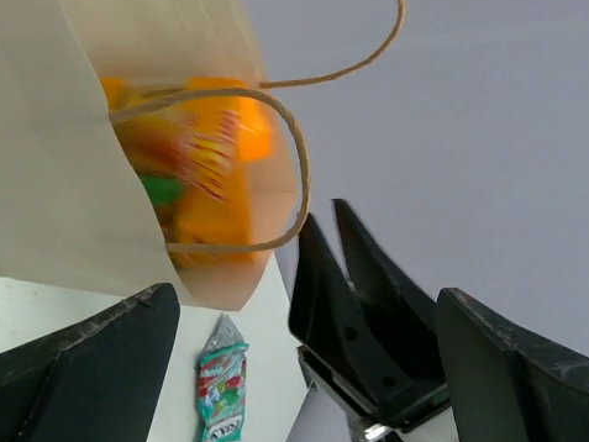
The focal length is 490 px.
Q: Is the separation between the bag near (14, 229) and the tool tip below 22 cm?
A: no
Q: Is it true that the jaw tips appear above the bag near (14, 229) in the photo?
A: no
